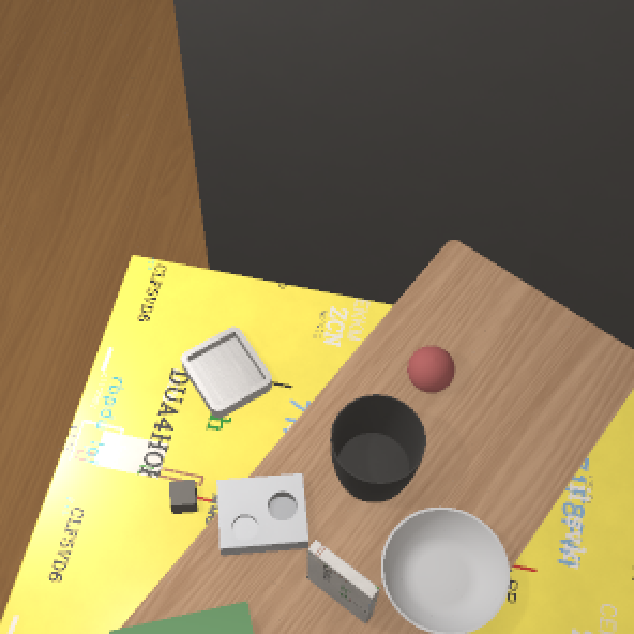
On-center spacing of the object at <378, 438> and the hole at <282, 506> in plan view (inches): 5
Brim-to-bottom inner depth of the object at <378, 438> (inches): 3
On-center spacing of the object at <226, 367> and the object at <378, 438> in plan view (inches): 8
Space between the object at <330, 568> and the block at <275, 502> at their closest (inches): 1
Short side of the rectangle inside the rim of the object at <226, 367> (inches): 3
